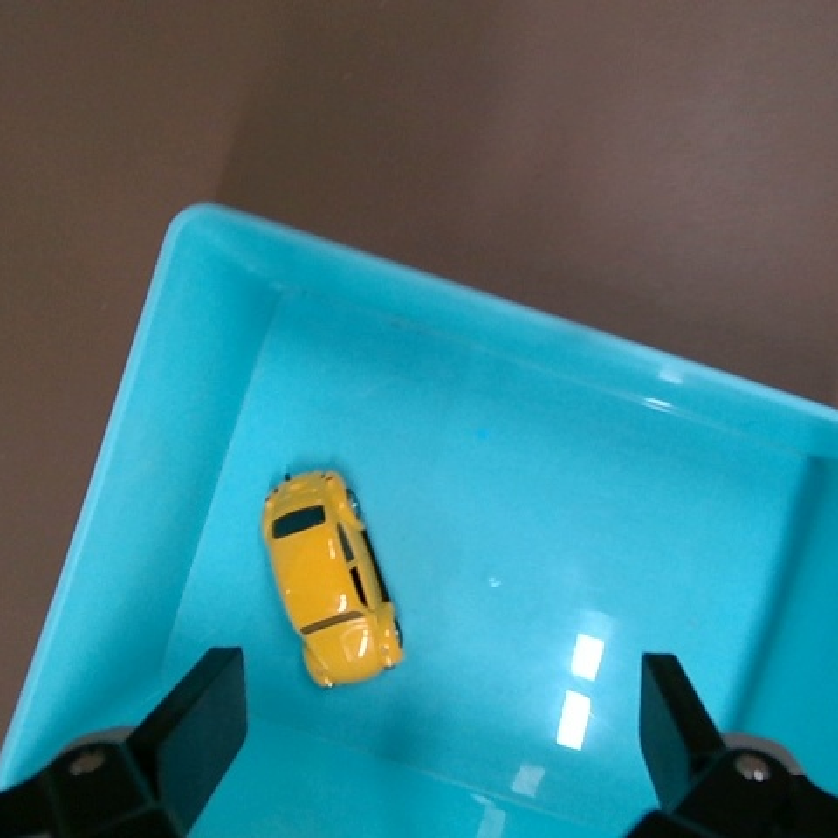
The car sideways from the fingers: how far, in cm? left: 6
